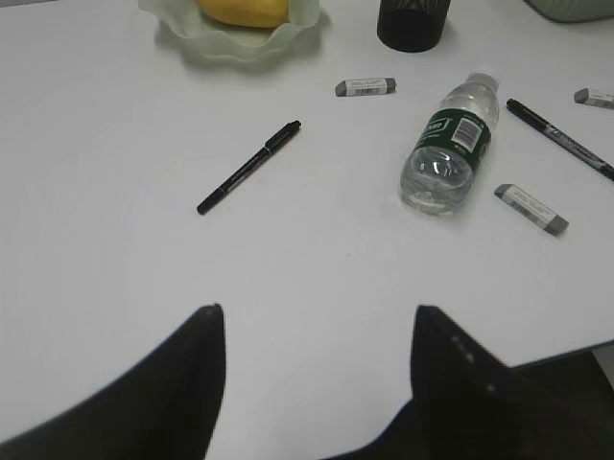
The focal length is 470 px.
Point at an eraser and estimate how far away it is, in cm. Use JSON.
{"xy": [535, 211], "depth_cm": 41.9}
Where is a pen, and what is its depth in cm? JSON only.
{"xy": [284, 134], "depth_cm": 46.8}
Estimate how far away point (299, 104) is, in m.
0.506
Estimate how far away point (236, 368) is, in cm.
34.4
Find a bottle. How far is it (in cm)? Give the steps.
Pixel: (442, 163)
Opposite edges: (426, 128), (482, 156)
Size in the image = sqrt((482 - 426)^2 + (156 - 128)^2) = 63 px
True size: about 5.3 cm
Distance from the camera = focal length * true size / size in the image = 470 * 5.3 / 63 = 39.5 cm
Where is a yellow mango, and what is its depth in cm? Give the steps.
Pixel: (252, 13)
Opposite edges: (206, 13), (287, 13)
Size in the image = 287 - 206 = 81 px
True size: about 9.6 cm
Distance from the camera = focal length * true size / size in the image = 470 * 9.6 / 81 = 55.7 cm
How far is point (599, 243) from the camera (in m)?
0.412
